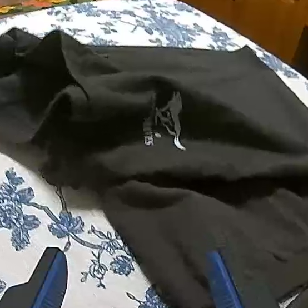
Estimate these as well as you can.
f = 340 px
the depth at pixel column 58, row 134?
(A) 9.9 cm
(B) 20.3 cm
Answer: (B)
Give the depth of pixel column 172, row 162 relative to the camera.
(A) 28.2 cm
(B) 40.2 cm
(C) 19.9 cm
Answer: (C)
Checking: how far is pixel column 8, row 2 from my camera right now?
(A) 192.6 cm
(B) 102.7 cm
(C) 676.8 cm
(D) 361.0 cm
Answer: (B)
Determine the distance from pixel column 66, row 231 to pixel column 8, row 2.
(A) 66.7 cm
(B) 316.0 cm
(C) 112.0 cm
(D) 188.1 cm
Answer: (C)
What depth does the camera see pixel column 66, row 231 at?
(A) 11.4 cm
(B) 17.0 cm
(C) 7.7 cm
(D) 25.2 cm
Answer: (B)
